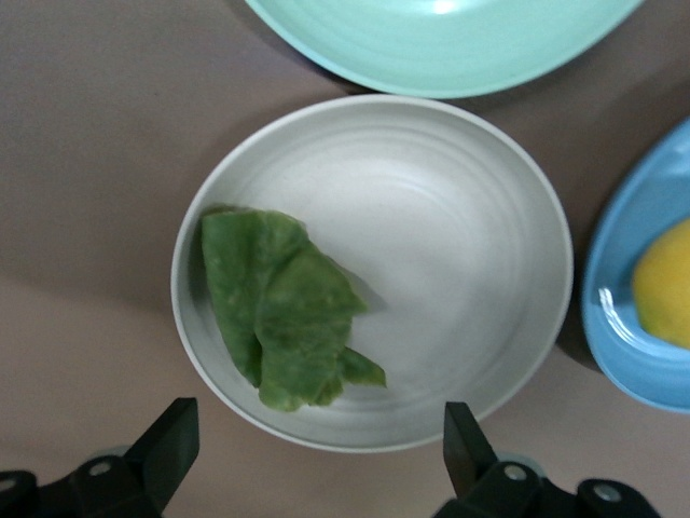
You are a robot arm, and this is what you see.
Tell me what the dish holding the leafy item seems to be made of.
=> It seems to be made of glazed ceramic.
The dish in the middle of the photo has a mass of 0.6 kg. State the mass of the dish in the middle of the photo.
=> 0.6 kg
Estimate the distance from the camera to the beige plate at (x=464, y=270). (in centimetres) Leave out the unit.
=> 22.3
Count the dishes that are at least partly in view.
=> There are three dishes in view.
Compute the depth of the spot at pixel (x=577, y=225) in camera coordinates. (in centimetres) Leave out the unit.
=> 22.0
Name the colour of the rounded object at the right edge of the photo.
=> Yellow
